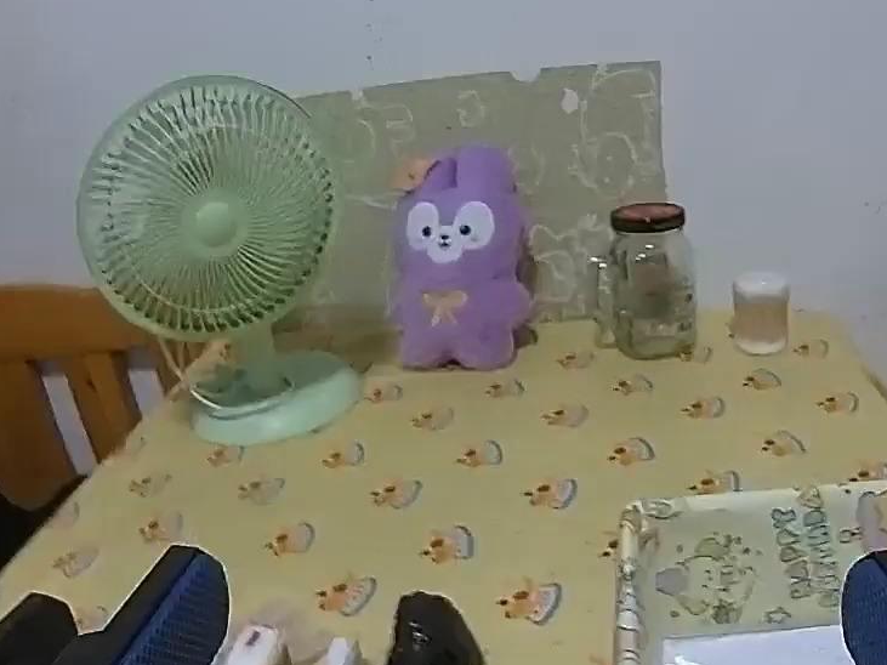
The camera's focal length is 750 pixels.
Input: Suppose the image is rotated so its left edge becomes the top edge. Would the green desk fan be above or below the purple plush rabbit?
Output: Above.
Input: To fix the centring error on the green desk fan, should the camera be rotated left or right?
Output: Left.
